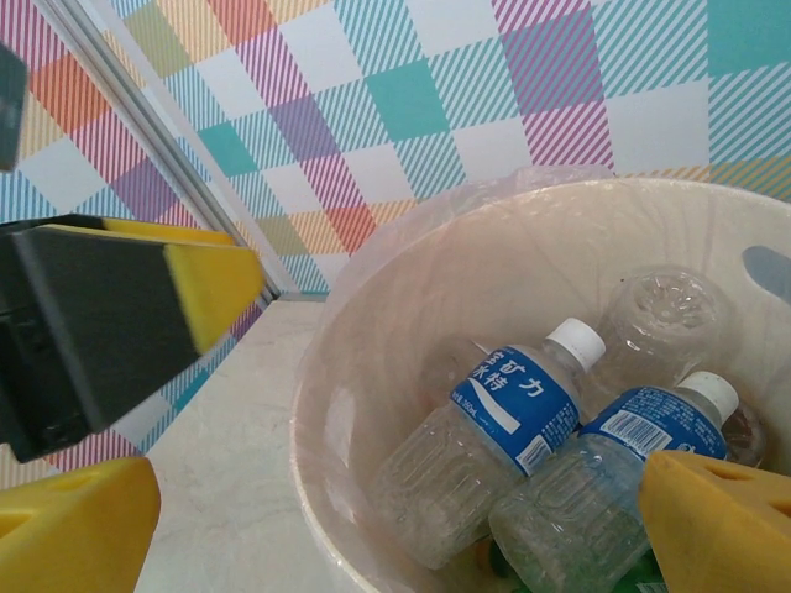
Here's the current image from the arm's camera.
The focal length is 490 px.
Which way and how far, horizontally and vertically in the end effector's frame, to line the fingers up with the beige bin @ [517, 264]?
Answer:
right by 89 millimeters, down by 61 millimeters
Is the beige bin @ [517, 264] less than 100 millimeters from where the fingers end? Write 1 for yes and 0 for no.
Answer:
0
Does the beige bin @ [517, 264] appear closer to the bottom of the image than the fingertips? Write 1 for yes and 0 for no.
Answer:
0
